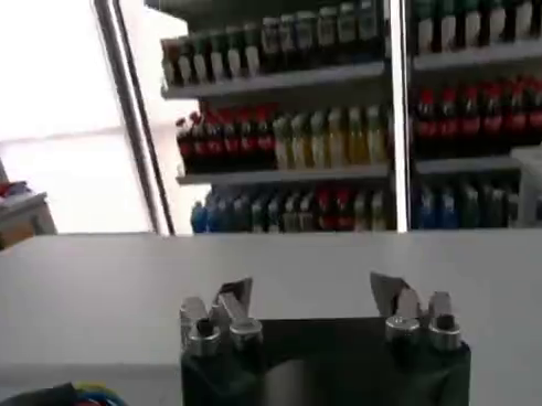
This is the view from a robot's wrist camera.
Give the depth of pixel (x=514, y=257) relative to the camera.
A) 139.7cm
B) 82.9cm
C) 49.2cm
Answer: C)
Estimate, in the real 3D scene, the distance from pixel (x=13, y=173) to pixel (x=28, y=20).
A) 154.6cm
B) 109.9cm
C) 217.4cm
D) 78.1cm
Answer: B)
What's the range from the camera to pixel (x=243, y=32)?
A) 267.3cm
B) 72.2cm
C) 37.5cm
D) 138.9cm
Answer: D)
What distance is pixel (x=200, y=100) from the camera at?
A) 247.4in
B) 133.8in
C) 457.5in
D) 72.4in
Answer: D)
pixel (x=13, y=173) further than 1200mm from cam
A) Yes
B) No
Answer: A)
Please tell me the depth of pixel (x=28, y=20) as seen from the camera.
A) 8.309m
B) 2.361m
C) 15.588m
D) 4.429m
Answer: B)
